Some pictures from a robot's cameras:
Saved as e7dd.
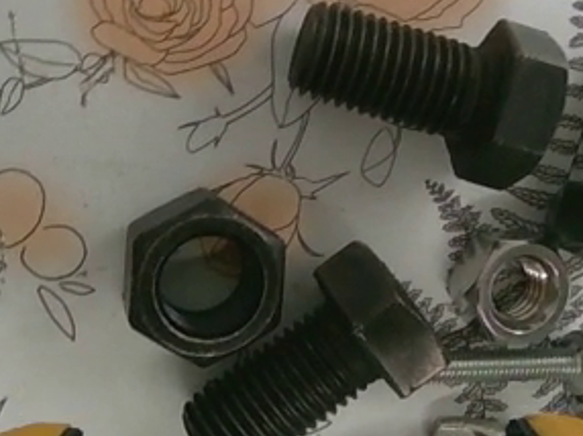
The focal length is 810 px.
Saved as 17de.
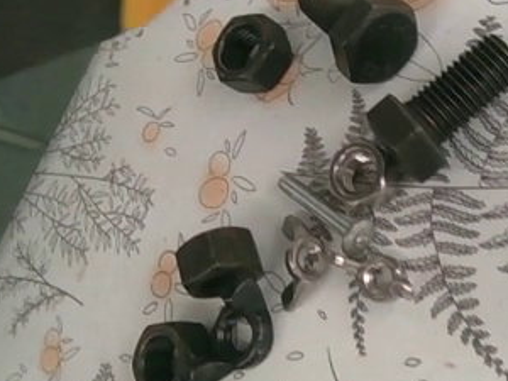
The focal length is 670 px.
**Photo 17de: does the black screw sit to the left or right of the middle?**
right

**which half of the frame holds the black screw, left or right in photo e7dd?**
right

